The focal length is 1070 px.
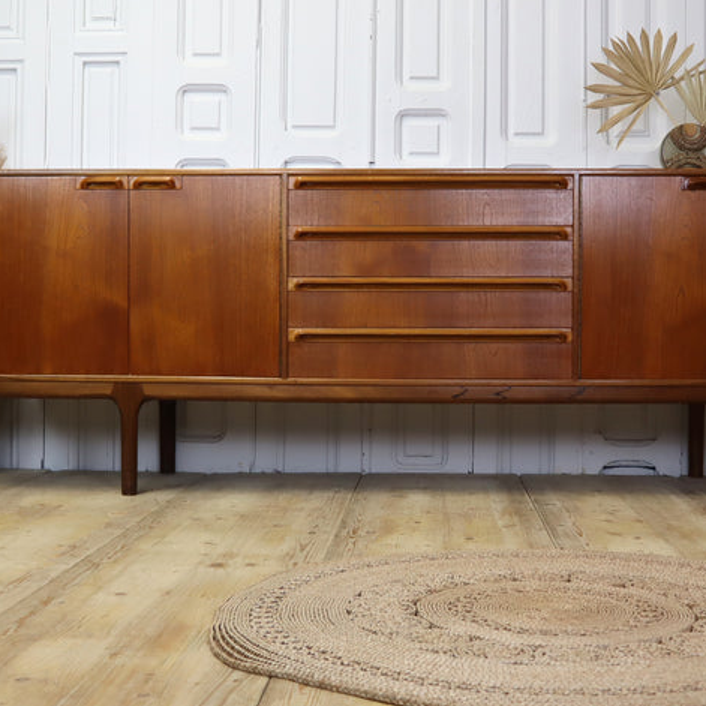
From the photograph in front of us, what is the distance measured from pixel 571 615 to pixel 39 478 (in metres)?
1.92

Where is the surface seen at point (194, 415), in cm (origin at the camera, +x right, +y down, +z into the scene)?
(-47, 19, 318)

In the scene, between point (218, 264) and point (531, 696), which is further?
point (218, 264)

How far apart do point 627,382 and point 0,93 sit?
2.00 metres

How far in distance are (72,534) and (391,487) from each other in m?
0.91

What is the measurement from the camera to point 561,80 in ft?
9.99

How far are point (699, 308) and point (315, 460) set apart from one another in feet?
3.91

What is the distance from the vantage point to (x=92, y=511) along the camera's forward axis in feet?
8.27

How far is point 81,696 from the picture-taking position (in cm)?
125

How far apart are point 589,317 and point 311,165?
99 cm

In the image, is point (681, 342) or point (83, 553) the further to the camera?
point (681, 342)

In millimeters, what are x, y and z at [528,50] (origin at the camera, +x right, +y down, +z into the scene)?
(504, -869, 3048)

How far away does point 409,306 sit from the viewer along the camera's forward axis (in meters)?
2.64

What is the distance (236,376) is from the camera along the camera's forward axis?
2676 mm

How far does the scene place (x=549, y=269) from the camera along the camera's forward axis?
8.53 feet

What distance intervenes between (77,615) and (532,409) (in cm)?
175

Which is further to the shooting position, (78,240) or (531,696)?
(78,240)

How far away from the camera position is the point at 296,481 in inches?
117

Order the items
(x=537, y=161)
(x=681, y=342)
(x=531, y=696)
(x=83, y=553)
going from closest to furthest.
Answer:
1. (x=531, y=696)
2. (x=83, y=553)
3. (x=681, y=342)
4. (x=537, y=161)

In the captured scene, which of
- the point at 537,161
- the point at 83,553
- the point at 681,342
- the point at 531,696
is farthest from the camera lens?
the point at 537,161

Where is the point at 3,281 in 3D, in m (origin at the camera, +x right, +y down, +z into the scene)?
(-0.87, -0.18, 2.73)

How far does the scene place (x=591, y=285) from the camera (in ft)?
8.48

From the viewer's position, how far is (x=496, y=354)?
2.62 m
